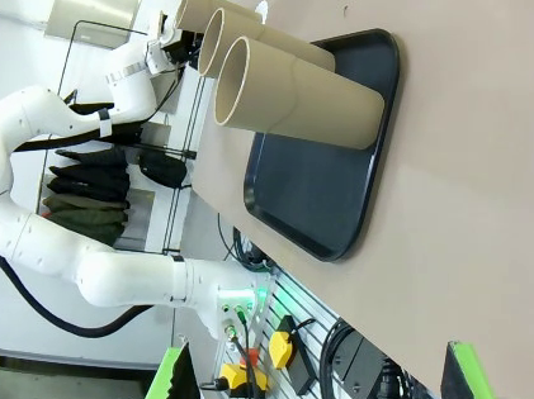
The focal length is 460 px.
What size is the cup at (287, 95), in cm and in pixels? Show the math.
True span ≈ 16.8 cm
Edges: (218, 77), (379, 119)
Span in the image = sqrt((379 - 218)^2 + (119 - 77)^2) = 166 px
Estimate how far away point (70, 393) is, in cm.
484.5
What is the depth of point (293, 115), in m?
0.414
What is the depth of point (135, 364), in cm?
450.6
